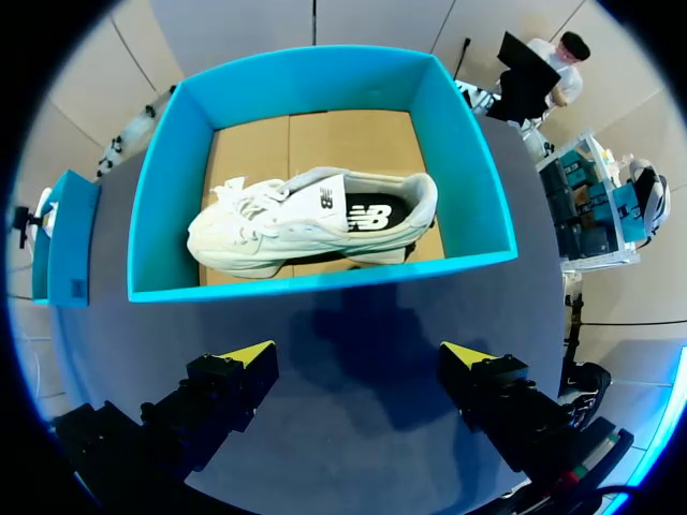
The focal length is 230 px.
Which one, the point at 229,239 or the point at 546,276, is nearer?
the point at 229,239

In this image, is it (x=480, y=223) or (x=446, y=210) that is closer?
(x=480, y=223)

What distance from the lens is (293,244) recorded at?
19.5cm

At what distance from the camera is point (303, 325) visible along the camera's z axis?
0.914ft

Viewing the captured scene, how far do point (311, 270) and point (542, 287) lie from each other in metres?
0.42

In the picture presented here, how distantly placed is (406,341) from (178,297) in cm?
27.0

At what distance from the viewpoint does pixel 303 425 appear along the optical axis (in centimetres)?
25.8

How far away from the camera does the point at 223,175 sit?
286 mm

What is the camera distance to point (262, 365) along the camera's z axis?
3.46 inches

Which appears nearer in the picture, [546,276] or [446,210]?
[446,210]

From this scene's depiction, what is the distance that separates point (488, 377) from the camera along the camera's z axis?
0.06 meters

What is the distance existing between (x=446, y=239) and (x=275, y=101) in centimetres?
33.7

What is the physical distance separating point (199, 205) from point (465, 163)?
14.53 inches

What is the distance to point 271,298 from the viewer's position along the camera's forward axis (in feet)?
0.91

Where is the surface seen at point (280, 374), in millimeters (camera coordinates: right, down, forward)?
(-105, 150, 266)

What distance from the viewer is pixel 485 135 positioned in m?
0.37

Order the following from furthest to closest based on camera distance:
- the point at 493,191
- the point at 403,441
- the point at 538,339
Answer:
the point at 538,339
the point at 403,441
the point at 493,191

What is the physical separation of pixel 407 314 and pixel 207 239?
0.27m

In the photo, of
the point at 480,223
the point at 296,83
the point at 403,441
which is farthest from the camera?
the point at 403,441

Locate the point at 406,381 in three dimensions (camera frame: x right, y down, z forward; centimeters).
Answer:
(6.7, 16.5, 28.3)

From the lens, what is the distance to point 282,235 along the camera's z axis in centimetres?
18.9

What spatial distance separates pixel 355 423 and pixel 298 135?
17.43 inches

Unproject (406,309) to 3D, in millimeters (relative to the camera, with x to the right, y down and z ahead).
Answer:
(64, 62, 296)
